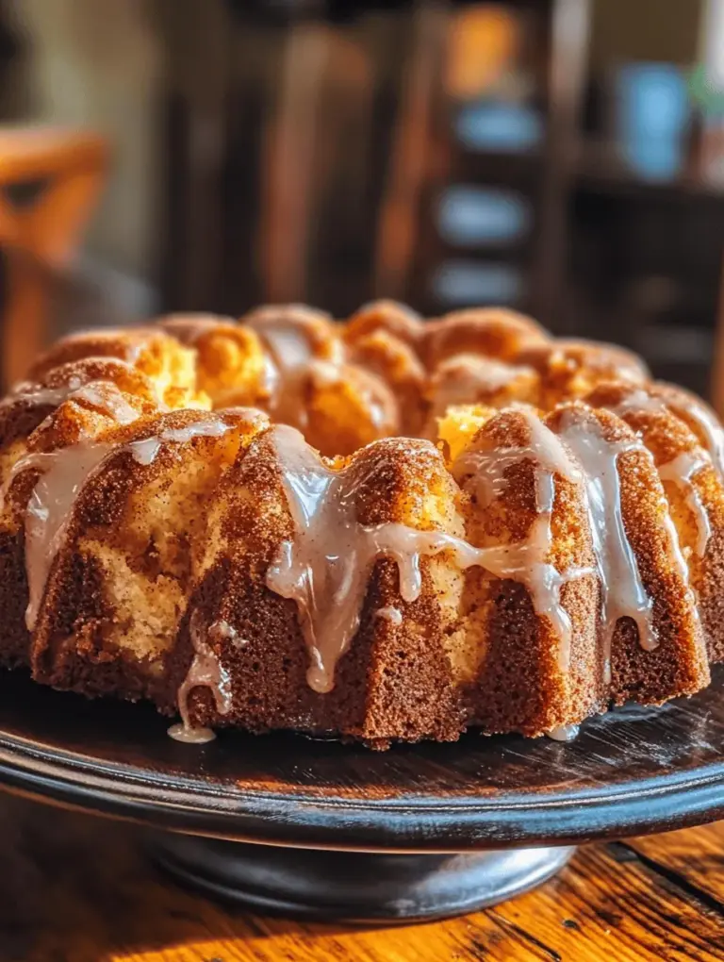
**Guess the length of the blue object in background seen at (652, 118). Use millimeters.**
around 137 mm

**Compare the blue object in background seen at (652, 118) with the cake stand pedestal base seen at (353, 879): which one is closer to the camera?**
The cake stand pedestal base is closest.

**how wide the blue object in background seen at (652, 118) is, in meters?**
It measures about 0.087 m.

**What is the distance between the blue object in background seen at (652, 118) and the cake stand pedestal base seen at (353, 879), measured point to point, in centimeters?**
I get 180.0 cm.

